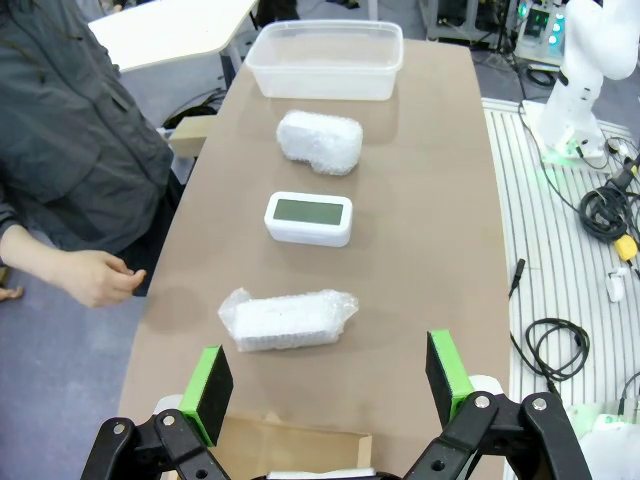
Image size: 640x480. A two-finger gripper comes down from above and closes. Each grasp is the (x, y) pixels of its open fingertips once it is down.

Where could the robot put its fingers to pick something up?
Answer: [[284, 293], [291, 354]]

